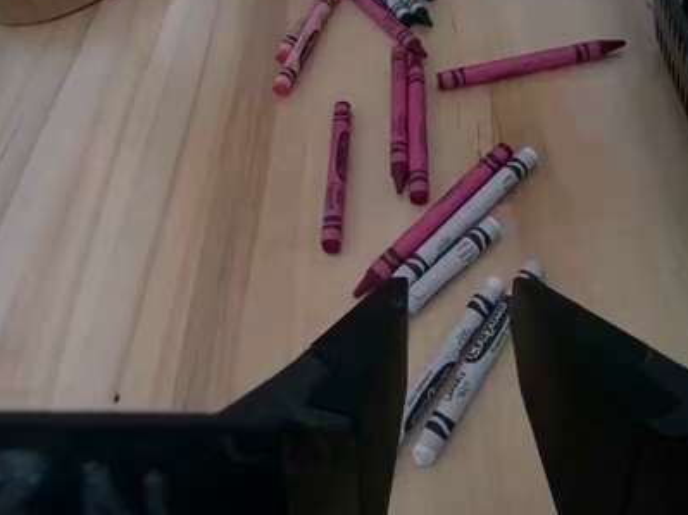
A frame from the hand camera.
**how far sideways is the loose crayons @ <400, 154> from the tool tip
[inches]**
Left 0.7 inches

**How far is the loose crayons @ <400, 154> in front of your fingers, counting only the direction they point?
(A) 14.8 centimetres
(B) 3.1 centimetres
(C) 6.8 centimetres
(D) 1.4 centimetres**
A

